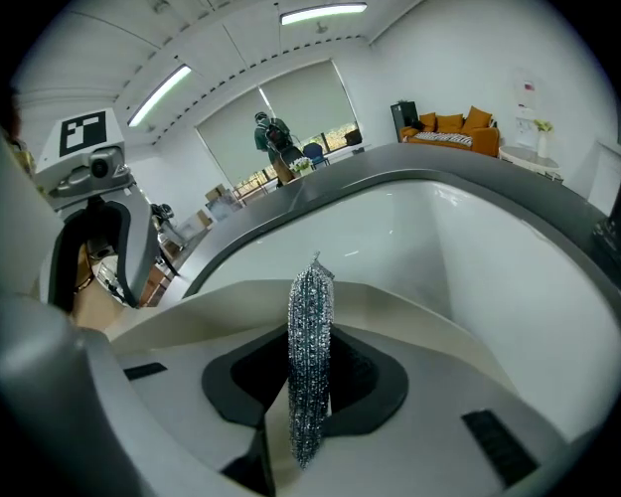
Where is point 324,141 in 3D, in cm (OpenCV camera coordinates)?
(32.1, -245.2, 301.2)

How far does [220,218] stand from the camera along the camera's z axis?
309.4 centimetres

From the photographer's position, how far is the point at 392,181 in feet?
0.522

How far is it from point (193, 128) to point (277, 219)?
13.951ft

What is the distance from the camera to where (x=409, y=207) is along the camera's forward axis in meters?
0.153

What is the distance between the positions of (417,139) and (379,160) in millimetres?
3078

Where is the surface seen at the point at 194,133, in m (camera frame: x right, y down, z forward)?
(-2.608, -2.589, 2.363)

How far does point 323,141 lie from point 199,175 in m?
3.060

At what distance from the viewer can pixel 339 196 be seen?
178mm

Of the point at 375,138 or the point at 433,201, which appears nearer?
the point at 433,201

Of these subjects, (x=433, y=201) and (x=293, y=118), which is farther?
(x=293, y=118)

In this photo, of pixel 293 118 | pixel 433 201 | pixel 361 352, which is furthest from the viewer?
pixel 293 118

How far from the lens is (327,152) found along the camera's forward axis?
124.60 inches

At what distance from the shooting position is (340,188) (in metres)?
0.178

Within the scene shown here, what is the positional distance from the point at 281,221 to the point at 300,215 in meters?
0.025

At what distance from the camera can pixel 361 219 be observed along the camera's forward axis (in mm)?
174

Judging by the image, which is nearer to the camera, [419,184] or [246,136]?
[419,184]

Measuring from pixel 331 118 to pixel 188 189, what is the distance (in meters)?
3.823

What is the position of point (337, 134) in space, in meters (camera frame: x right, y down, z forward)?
(0.617, -2.609, 2.932)

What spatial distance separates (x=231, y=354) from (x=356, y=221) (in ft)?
0.562

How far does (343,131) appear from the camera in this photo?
9.490ft

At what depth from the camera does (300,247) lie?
0.179m

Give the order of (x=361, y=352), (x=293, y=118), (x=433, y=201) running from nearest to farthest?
(x=361, y=352) → (x=433, y=201) → (x=293, y=118)
